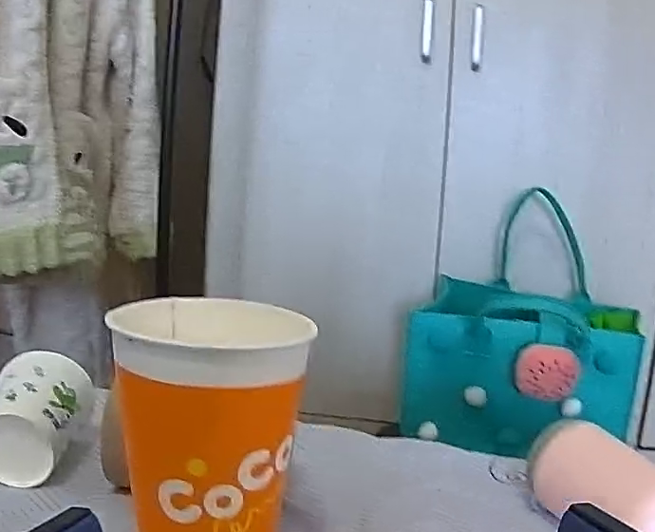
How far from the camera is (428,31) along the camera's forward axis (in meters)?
0.997

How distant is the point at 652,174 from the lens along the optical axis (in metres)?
0.968

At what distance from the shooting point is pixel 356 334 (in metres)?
1.063

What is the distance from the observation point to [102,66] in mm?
965

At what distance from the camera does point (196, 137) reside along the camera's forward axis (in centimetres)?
129.7

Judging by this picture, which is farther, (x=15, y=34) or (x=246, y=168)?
(x=246, y=168)

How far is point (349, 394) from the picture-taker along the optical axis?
1.074 m

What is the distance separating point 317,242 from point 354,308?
11.2cm

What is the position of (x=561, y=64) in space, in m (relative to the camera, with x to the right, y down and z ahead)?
(0.340, -0.302, 0.972)

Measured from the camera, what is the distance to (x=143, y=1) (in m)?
0.992

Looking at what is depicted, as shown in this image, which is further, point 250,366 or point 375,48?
point 375,48

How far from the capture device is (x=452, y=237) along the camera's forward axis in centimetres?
102.4

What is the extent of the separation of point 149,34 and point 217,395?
870mm

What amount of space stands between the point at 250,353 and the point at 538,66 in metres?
0.858

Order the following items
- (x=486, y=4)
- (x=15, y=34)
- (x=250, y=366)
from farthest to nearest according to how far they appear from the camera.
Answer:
1. (x=486, y=4)
2. (x=15, y=34)
3. (x=250, y=366)

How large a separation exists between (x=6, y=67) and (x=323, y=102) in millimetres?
461

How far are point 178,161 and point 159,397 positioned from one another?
1.053 meters

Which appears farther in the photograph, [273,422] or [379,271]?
[379,271]

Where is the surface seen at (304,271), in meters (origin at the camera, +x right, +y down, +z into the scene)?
(-0.035, 0.008, 1.064)

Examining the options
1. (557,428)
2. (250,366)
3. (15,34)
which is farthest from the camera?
(15,34)

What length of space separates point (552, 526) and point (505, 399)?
0.446 metres

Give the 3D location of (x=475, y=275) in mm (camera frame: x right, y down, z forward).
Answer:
(216, 11, 1025)

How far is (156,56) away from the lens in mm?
1090
